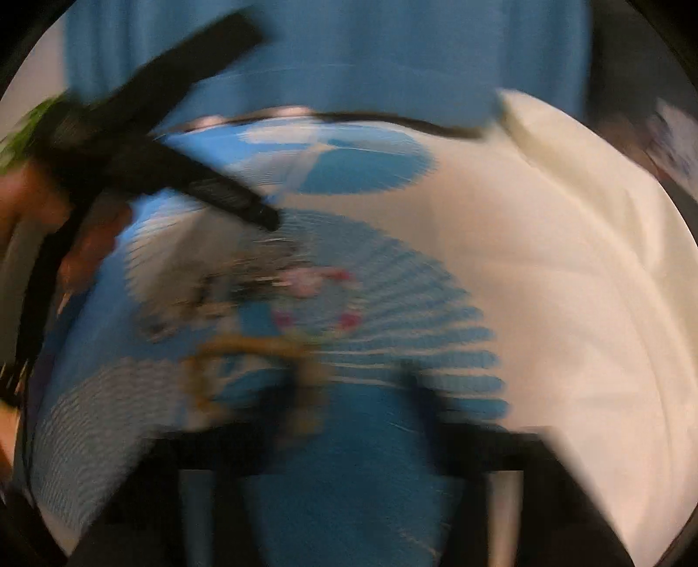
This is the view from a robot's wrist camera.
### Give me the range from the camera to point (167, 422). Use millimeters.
I'd say 99 millimeters.

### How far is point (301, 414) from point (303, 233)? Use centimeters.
It's about 12.7 centimeters.

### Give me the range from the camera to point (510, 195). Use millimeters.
249 millimeters or so.

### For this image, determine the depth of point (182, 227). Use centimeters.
It's roughly 20.2 centimeters from the lens.

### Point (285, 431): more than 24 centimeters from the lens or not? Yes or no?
No.

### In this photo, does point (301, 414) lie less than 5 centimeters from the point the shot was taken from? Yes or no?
No.

